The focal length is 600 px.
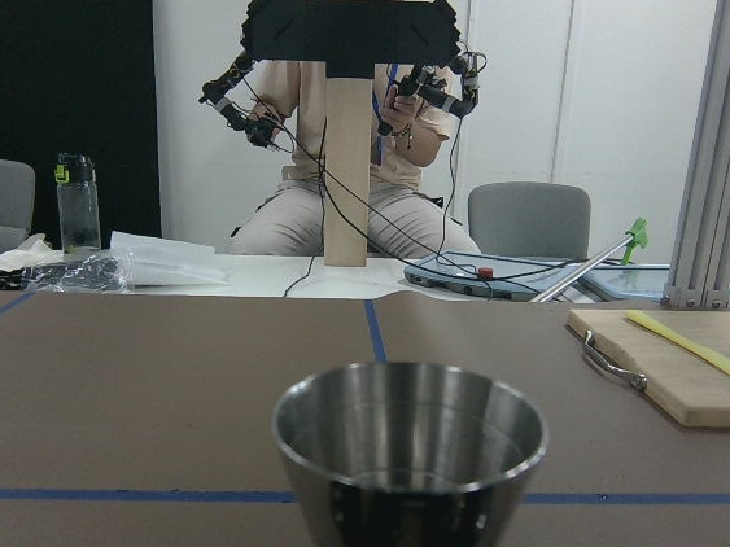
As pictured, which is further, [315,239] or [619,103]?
[619,103]

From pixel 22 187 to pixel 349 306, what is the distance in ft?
6.65

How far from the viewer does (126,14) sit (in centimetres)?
227.6

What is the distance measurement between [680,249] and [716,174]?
91 mm

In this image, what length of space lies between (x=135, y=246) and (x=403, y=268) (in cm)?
56.3

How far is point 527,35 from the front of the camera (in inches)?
100.26

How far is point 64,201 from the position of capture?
110.6 centimetres

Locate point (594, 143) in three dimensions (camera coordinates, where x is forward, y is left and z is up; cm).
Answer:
(268.4, -100.3, 57.0)

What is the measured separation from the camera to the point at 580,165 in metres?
2.70

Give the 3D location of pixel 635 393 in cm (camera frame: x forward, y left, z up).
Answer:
(49.8, -22.2, -9.8)

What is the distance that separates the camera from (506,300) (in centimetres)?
111.8

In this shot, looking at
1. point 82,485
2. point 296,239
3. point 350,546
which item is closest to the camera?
point 350,546

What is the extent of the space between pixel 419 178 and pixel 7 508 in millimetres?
1565

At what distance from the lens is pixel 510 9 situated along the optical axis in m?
2.52

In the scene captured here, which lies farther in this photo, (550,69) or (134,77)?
(550,69)

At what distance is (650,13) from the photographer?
256.8cm

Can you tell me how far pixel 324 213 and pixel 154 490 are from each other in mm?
1003

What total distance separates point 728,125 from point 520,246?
4.523 feet

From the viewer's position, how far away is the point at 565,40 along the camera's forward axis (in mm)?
2565

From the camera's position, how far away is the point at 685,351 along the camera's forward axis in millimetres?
548

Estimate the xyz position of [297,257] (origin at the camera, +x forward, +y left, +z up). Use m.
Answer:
(1.404, 0.157, 0.038)

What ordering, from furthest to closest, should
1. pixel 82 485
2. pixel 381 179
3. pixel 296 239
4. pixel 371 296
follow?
pixel 381 179 → pixel 296 239 → pixel 371 296 → pixel 82 485
